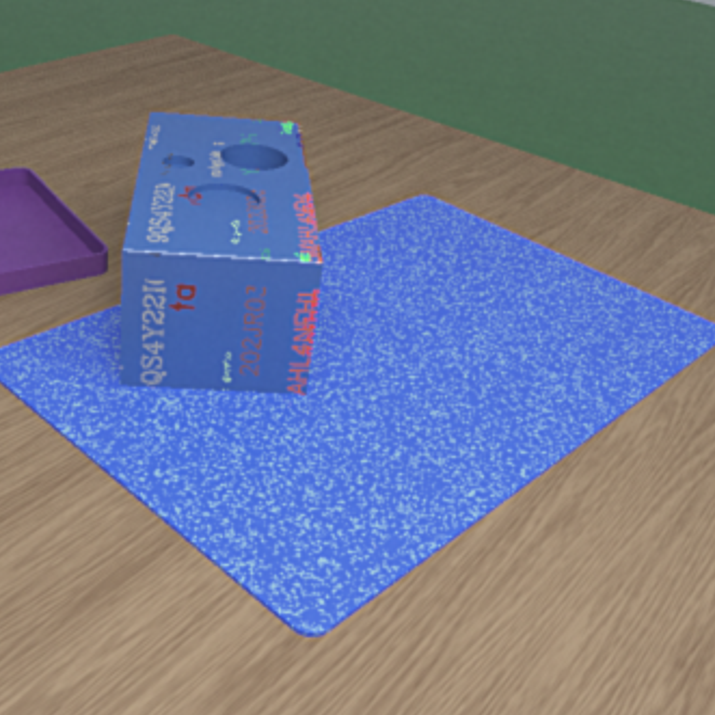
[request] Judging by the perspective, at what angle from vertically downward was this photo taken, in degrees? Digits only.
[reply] 58
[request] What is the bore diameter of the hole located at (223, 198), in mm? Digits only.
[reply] 38
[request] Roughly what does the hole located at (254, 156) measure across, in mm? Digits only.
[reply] 40
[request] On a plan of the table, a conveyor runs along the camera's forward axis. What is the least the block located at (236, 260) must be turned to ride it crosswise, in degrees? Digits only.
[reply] 84
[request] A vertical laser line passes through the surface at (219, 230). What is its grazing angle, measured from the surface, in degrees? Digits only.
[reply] 90
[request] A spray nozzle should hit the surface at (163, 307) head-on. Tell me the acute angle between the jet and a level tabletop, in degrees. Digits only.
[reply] 0
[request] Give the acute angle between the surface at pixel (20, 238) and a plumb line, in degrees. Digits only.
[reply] 90
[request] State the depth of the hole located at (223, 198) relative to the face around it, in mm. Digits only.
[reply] 4
